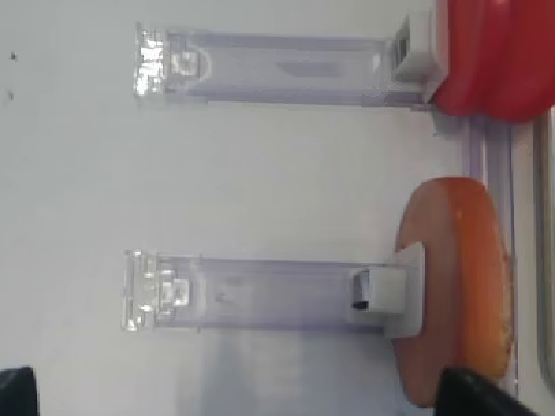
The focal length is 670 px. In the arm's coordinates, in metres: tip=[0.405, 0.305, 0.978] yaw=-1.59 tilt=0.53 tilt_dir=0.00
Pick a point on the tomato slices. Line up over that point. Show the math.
Tomato slices: at (517, 23)
Going straight down, the gripper lands at: (233, 362)
Gap right in the image ≈ 0.114 m
Gap up in the image ≈ 0.135 m
Image right, in the arm's axes = (cos(yaw), sin(yaw)) = (cos(-1.59), sin(-1.59)) = (-0.019, -1.000)
Image up, in the arm's axes = (-sin(yaw), cos(yaw)) = (1.000, -0.019)
Move = gap right × image right + gap up × image up = 0.114 × (-0.019, -1.000) + 0.135 × (1.000, -0.019) = (0.133, -0.117) m
New position = tip + move = (0.405, 0.305) + (0.133, -0.117) = (0.538, 0.188) m
Length of the move = √(0.133² + (-0.117)²) = 0.177 m
Lined up to begin with (within 0.02 m)? 0.177 ≥ 0.02, so no
